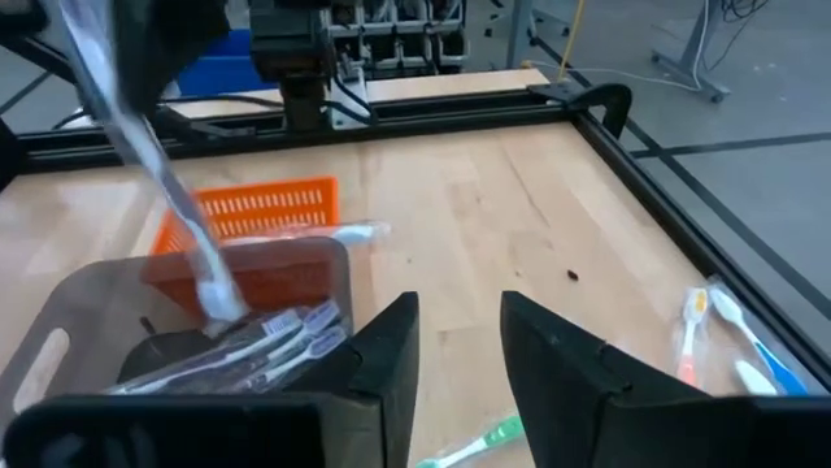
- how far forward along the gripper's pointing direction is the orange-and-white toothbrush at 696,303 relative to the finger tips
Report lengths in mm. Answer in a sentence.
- The gripper's remaining advance to be level with the orange-and-white toothbrush at 696,303 is 214 mm.
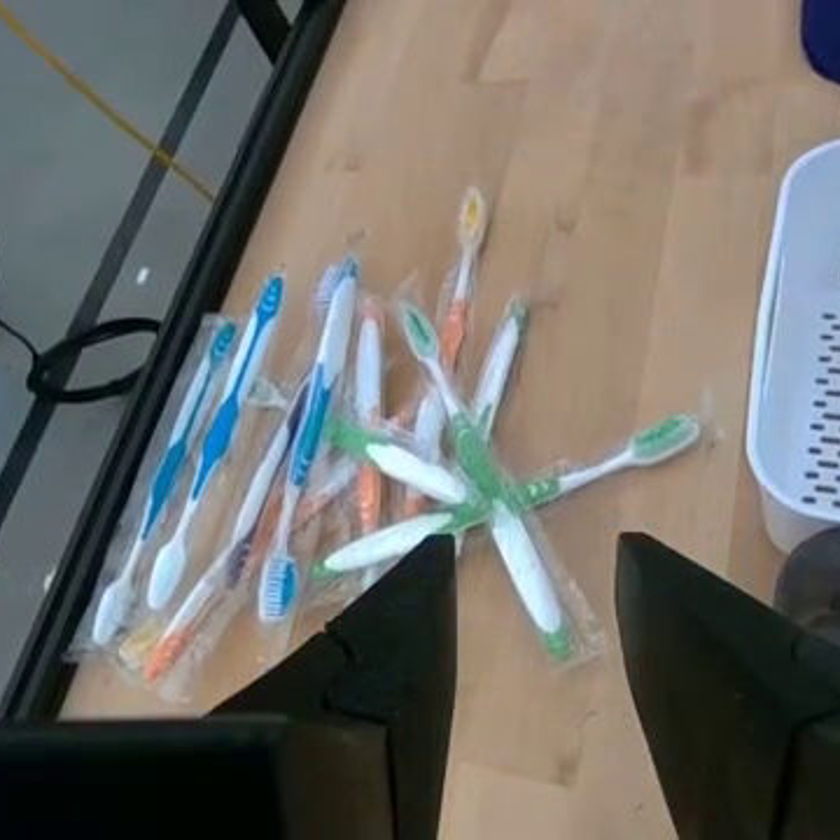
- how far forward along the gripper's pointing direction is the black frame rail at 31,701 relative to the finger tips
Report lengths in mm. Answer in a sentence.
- The gripper's remaining advance to be level with the black frame rail at 31,701 is 193 mm.
